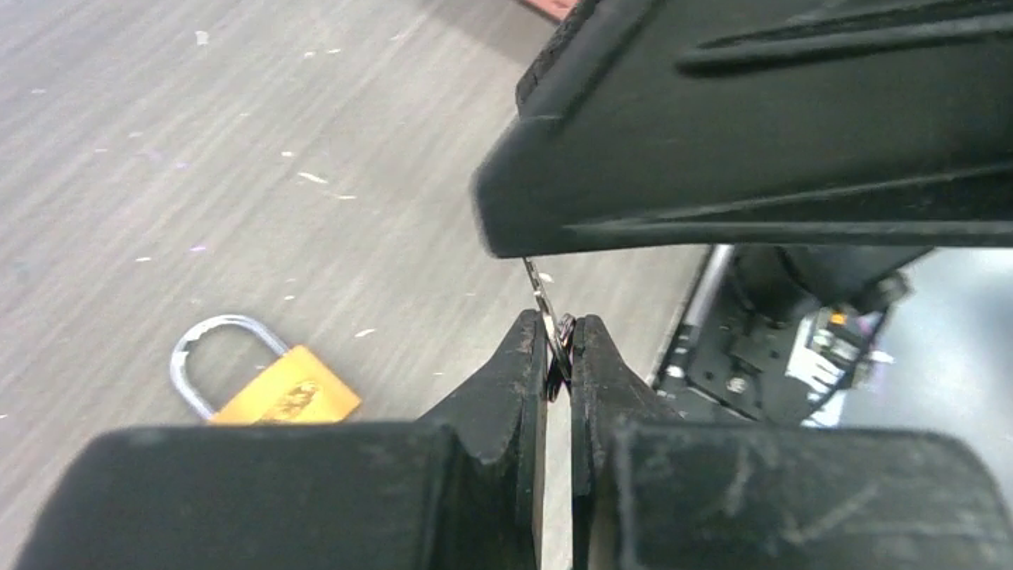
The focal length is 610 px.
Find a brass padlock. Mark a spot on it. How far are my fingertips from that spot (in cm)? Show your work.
Where the fingertips would meet: at (555, 327), depth ≈ 14.9 cm
Brass padlock: at (294, 394), depth ≈ 33.6 cm
Ahead = object depth - fingertip depth = 33.6 - 14.9 = 18.7 cm
Right of the fingertips ≈ -14.8 cm
Down from the fingertips ≈ 6.0 cm
Distance = √(ahead² + right² + down²) = √(18.7² + (-14.8)² + 6.0²) = 24.6 cm
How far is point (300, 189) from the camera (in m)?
0.40
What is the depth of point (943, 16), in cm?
6.6
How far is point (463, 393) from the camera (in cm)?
9.3
